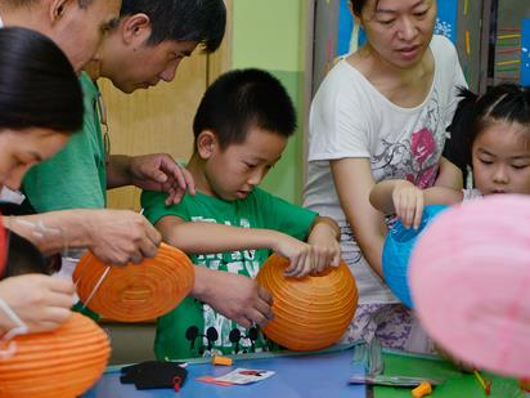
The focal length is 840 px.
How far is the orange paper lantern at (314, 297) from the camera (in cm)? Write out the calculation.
Opposite edges: (259, 285), (356, 285)
Actual size across the view ≈ 21.0 cm
Size in the image = 356 - 259 = 97 px
Depth = focal length × actual size / size in the image = 840 × 21.0 / 97 = 181.9 cm
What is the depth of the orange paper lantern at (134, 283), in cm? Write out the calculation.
Opposite edges: (77, 291), (195, 276)
Actual size across the view ≈ 22.1 cm
Size in the image = √((195 - 77)² + (291 - 276)²) = 119 px
Depth = focal length × actual size / size in the image = 840 × 22.1 / 119 = 156.0 cm
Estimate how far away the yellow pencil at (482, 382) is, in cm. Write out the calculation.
Opposite edges: (475, 370), (489, 394)
Actual size across the view ≈ 5.8 cm
Size in the image = √((489 - 475)² + (394 - 370)²) = 28 px
Depth = focal length × actual size / size in the image = 840 × 5.8 / 28 = 174.0 cm
